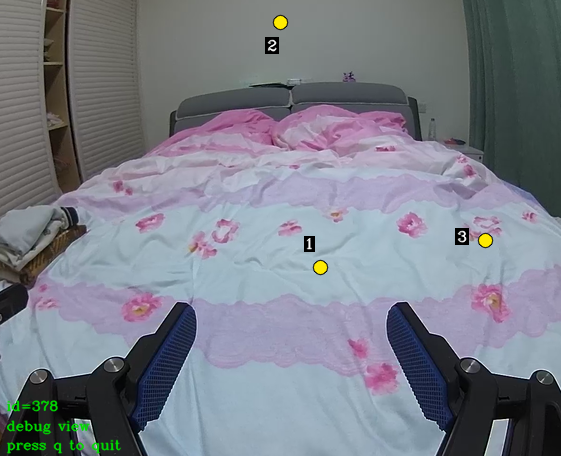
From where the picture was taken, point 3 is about 47.0 cm away.
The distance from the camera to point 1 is 47.7 cm.
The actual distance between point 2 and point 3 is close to 232.7 cm.
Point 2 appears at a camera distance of 197.7 cm.
